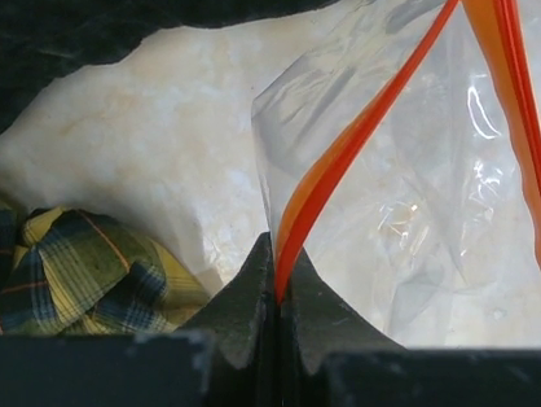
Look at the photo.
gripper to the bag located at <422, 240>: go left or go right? right
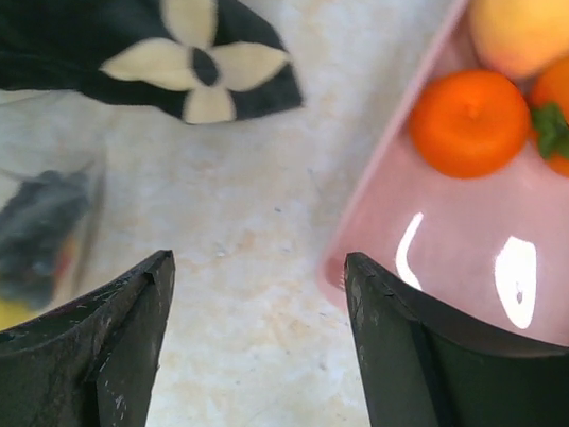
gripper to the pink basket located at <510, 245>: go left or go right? right
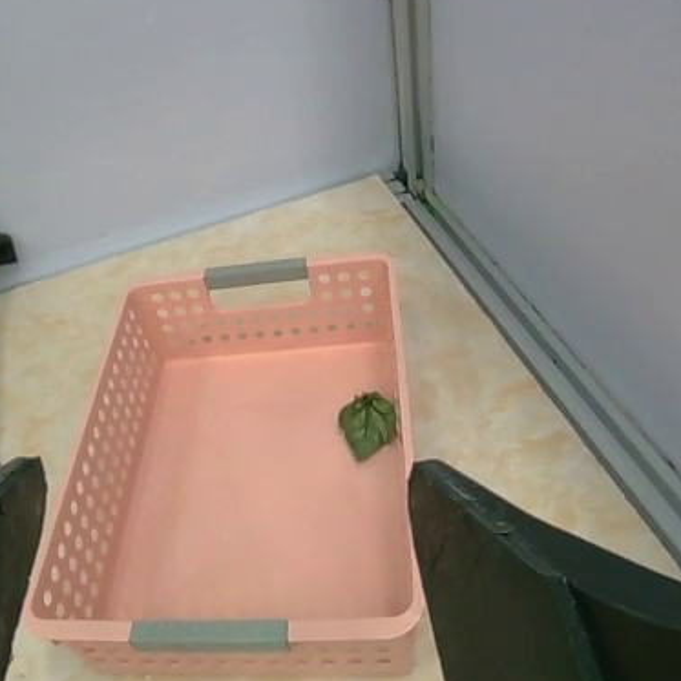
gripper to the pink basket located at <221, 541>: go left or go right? left
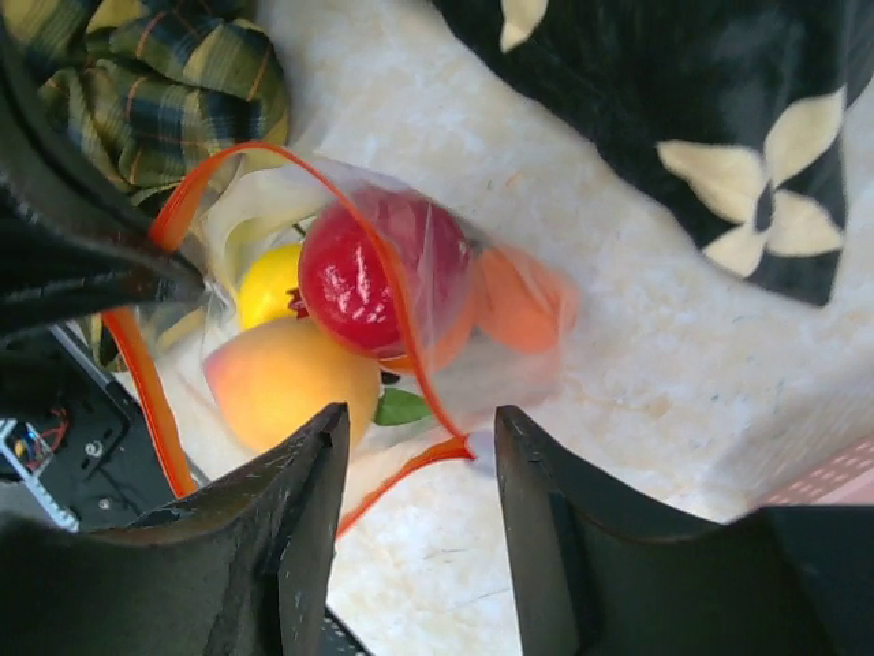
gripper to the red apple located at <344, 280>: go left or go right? left
